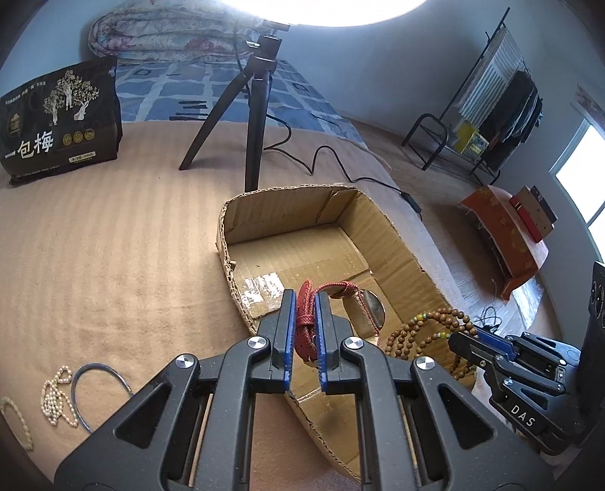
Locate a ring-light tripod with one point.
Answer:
(257, 113)

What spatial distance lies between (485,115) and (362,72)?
3.702ft

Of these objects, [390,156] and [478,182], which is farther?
[478,182]

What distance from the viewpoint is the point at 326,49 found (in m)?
1.130

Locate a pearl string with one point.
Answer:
(57, 397)

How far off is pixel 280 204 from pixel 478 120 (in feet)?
6.918

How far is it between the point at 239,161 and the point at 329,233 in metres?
0.169

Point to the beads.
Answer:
(424, 329)

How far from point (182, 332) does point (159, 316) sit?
2.5 centimetres

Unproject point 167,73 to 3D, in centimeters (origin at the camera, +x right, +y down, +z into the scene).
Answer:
(-42.8, -51.8, 50.0)

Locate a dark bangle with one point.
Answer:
(96,389)

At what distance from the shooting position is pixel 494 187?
3.911 feet

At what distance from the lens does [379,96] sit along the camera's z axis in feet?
4.935

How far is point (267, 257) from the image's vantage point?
9.07 inches

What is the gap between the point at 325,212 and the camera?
0.887 ft

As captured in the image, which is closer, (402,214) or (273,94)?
(402,214)

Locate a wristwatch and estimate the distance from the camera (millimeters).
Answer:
[369,308], 137 millimeters

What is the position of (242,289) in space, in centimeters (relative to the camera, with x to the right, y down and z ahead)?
(-5.5, 4.6, 20.0)

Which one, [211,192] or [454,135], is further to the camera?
[454,135]

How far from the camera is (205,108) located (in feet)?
1.353

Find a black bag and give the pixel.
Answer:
(61, 117)

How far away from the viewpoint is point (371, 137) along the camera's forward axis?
1.521 m

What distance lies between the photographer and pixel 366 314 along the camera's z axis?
0.135 meters
